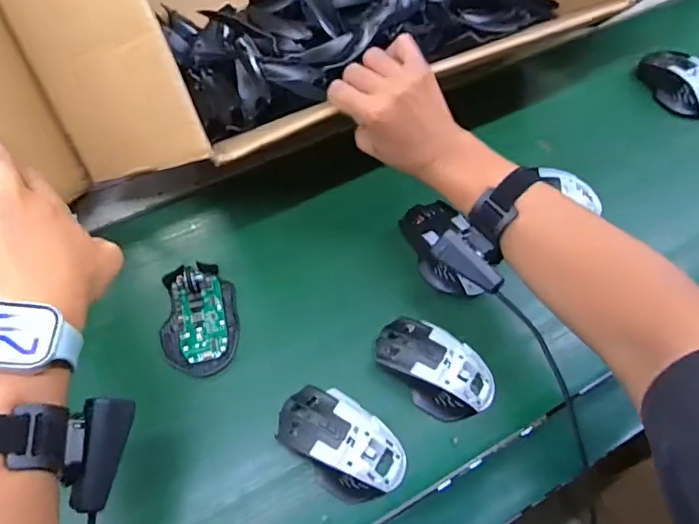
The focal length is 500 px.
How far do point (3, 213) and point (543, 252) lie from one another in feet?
1.311

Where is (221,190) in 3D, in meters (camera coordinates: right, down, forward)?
(-0.151, -0.083, 0.581)

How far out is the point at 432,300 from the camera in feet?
1.984

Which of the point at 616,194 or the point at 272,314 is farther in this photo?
the point at 616,194

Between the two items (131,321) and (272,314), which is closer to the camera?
(131,321)

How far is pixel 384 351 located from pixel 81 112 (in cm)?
36.8

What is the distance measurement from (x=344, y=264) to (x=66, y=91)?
34.4 centimetres

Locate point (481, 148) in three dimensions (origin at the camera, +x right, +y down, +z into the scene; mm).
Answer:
(120, -103, 459)

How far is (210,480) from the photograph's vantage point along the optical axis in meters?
0.545

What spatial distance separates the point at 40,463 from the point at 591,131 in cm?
81.7

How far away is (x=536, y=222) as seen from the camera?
1.346ft

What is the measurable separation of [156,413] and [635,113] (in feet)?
2.486

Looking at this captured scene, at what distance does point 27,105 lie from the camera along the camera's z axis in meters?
0.464

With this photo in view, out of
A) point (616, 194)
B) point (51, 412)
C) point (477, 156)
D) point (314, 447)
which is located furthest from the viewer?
point (616, 194)

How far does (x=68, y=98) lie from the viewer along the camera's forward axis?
472 millimetres

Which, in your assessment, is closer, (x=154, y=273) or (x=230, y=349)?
(x=230, y=349)

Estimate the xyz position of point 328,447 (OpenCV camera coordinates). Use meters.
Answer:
(-0.018, 0.154, 0.412)

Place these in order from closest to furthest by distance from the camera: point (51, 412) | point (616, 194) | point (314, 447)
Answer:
1. point (51, 412)
2. point (314, 447)
3. point (616, 194)

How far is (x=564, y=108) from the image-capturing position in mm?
798

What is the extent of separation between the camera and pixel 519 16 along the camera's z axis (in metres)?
0.637

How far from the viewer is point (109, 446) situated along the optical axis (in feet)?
1.041

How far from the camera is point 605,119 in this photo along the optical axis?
0.769 metres

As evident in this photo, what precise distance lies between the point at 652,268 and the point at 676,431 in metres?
0.109
